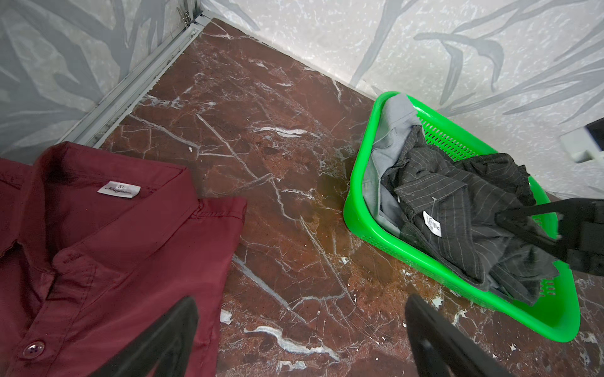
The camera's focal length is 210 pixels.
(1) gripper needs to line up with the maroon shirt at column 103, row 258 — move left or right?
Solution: Left
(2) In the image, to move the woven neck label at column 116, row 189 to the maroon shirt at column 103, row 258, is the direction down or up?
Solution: Down
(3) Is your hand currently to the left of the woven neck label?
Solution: Nope
